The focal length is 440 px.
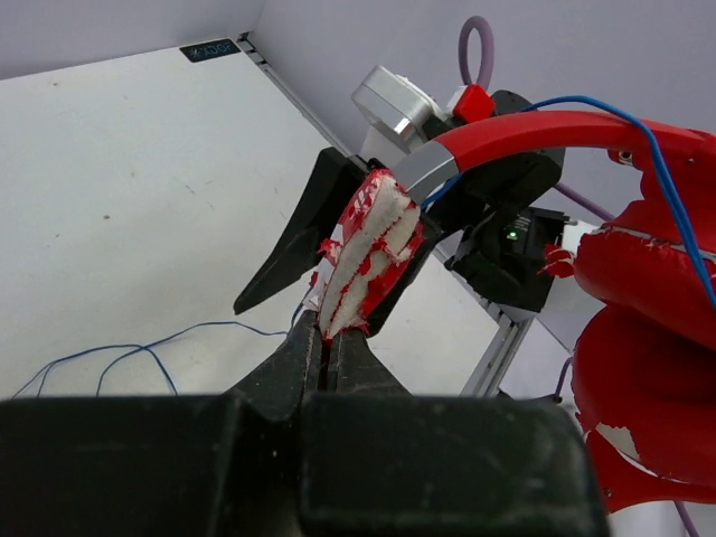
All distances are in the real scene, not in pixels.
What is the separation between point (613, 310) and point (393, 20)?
639mm

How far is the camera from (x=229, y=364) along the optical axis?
50.4cm

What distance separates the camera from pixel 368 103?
9.16 inches

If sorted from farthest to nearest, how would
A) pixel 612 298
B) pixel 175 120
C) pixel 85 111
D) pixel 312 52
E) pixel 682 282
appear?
1. pixel 312 52
2. pixel 175 120
3. pixel 85 111
4. pixel 612 298
5. pixel 682 282

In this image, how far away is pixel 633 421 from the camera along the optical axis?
0.501 ft

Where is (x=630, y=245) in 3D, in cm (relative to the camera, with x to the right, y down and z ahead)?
(8.4, -0.8, 13.0)

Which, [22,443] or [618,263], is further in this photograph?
[618,263]

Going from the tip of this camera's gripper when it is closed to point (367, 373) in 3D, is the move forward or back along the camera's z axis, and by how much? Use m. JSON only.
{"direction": "back", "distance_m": 0.058}

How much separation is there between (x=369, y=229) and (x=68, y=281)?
18.26 inches

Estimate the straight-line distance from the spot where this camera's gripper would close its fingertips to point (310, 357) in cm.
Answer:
4.8

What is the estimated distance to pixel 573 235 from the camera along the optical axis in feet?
1.131

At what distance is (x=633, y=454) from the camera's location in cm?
15.6

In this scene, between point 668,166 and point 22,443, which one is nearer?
point 22,443

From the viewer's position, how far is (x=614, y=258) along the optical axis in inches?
5.26

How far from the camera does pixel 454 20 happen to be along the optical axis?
0.625 meters

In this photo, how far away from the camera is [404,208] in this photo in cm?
10.9

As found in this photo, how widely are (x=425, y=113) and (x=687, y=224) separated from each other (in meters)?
0.133

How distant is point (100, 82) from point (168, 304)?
33.9cm

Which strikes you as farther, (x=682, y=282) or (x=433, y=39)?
(x=433, y=39)

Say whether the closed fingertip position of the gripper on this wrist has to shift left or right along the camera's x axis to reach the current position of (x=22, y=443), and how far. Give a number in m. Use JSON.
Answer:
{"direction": "left", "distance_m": 0.019}

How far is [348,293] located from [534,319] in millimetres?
776

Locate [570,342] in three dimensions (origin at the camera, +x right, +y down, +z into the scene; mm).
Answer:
(404, 129, 800)

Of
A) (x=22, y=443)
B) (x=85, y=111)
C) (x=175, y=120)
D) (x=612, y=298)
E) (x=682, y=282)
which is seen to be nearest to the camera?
(x=22, y=443)

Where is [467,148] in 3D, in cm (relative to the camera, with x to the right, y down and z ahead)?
(2.9, -3.0, 10.6)

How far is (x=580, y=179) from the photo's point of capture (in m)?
0.646

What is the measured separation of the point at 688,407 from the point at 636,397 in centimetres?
1.5

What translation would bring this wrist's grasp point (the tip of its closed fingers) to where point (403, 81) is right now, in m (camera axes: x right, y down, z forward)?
(0.033, -0.117, 0.079)
